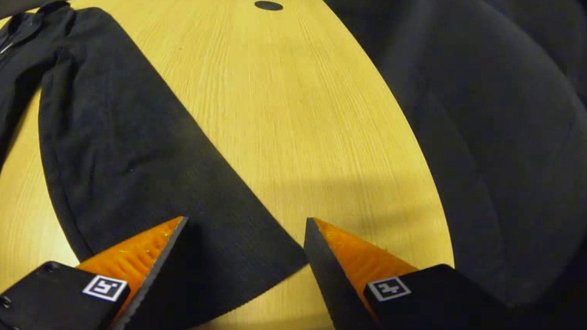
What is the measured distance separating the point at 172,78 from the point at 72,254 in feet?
0.720

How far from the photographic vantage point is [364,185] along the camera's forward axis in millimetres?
213

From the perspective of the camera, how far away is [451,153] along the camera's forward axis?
2.044ft

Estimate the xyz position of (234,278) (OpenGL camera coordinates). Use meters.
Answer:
(-0.034, -0.083, -0.143)

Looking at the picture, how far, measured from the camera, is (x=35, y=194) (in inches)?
4.81

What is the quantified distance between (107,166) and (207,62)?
182mm

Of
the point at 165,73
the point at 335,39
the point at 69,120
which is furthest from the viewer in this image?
the point at 335,39

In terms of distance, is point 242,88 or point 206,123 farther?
point 242,88

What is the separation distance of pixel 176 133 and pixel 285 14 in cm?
36.5

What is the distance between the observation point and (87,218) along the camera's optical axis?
13.3cm

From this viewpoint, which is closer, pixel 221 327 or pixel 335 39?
pixel 221 327

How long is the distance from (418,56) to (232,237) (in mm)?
763

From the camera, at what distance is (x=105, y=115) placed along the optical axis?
0.598ft

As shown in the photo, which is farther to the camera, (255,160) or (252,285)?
(255,160)

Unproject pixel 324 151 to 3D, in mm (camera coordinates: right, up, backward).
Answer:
(28, 13, -223)

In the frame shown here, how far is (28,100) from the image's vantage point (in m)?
0.164

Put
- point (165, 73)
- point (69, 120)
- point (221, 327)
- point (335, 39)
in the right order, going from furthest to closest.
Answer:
point (335, 39), point (165, 73), point (69, 120), point (221, 327)

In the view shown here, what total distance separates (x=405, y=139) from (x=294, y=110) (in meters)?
0.129

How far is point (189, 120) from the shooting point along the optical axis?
20.6 centimetres

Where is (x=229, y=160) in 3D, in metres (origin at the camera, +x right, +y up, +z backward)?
(-0.050, 0.004, -0.193)

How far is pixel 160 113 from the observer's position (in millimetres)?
202

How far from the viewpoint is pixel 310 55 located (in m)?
0.317

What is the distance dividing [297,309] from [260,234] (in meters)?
0.066
